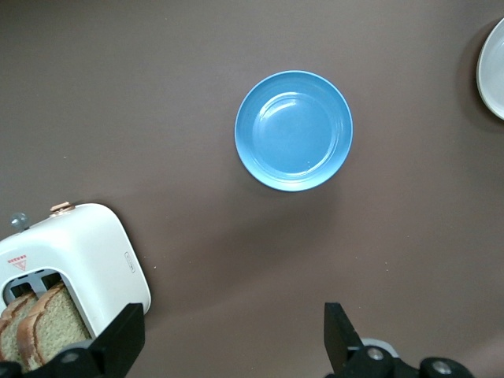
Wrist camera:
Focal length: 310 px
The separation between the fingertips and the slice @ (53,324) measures 0.326 metres.
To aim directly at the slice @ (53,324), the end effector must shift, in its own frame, down.
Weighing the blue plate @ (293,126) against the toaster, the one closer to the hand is the toaster.
